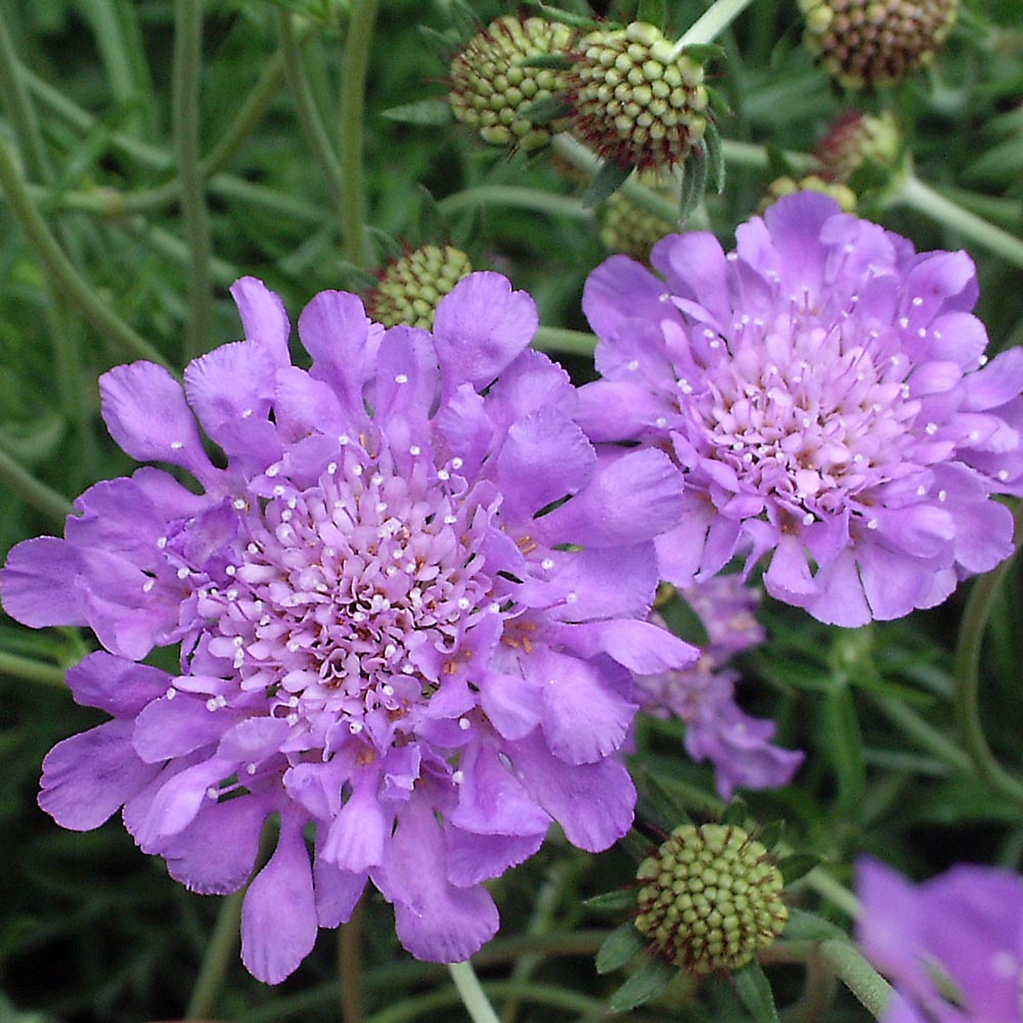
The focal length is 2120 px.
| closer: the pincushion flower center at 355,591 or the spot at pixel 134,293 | pincushion flower center at 355,591 |
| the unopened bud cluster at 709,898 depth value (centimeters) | 19.6 |
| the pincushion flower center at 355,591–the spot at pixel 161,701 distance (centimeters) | 2.0 |
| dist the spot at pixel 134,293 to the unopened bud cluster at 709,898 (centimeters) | 10.5 |
